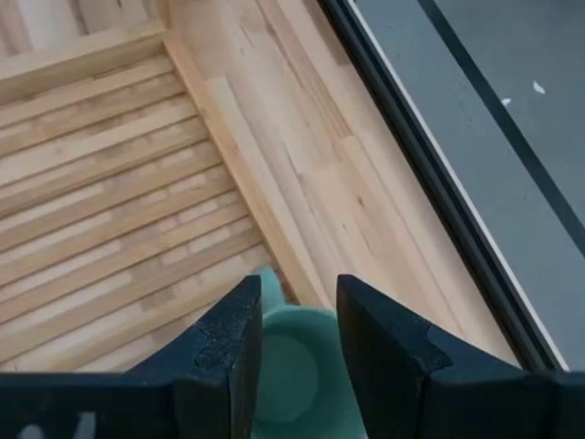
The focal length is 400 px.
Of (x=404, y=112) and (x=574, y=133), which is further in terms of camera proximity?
(x=574, y=133)

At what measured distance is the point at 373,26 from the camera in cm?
157.4

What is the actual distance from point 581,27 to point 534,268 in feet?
3.798

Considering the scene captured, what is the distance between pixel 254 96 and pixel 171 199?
0.437 feet

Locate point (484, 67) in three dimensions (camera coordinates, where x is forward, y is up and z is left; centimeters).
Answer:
(160.1, 59.8, -75.4)

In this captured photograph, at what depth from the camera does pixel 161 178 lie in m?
0.339

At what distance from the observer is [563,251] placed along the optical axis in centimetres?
139.0

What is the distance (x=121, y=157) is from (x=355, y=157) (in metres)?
0.216

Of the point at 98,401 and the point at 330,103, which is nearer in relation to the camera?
the point at 98,401

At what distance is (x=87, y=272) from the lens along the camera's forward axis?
0.301m

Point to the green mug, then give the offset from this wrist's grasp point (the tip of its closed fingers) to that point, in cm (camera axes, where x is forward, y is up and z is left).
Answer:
[291,365], offset (18.9, -9.1, 0.4)

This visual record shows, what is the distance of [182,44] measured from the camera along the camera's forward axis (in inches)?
14.58

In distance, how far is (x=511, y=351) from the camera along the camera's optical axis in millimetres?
350

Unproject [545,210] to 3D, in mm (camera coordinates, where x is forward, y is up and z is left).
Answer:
(1431, 31, -884)

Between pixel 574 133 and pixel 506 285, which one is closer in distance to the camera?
pixel 506 285

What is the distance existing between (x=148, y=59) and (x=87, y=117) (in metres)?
0.082

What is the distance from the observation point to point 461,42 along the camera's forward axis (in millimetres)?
1628

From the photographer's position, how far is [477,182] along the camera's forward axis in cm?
141.8
